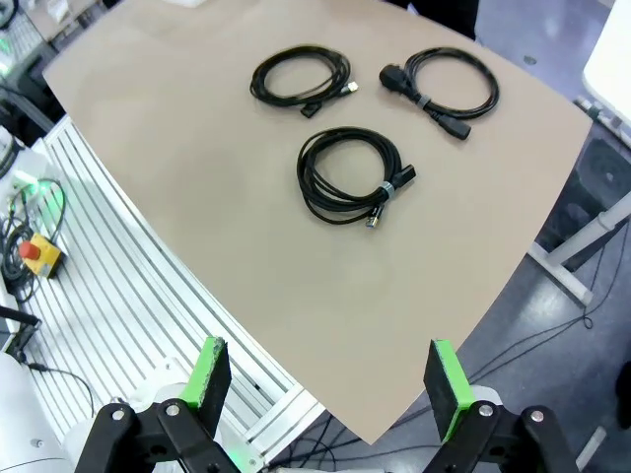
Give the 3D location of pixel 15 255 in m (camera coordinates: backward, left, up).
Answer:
(-0.693, 0.786, -0.030)

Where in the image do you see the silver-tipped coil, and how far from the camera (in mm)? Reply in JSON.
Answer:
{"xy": [350, 172], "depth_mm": 464}

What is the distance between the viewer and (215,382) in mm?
112

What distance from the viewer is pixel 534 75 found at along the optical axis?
149.1cm

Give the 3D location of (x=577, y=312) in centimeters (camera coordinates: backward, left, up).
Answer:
(-113.3, -102.7, -27.1)

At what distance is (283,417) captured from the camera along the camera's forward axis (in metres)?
0.508

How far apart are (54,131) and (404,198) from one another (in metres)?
1.019

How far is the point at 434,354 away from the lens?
12.2 centimetres

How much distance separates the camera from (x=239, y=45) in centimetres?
59.1

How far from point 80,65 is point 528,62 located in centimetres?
201.0

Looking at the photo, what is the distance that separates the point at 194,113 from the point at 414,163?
1.183ft

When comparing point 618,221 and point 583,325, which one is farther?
point 583,325

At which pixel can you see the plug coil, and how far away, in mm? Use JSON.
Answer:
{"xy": [449, 81], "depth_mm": 497}

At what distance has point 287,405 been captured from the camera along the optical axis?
0.514 meters

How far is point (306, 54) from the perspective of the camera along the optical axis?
21.76 inches

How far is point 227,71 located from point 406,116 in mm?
324

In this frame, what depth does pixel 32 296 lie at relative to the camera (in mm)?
652

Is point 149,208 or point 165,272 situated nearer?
point 149,208
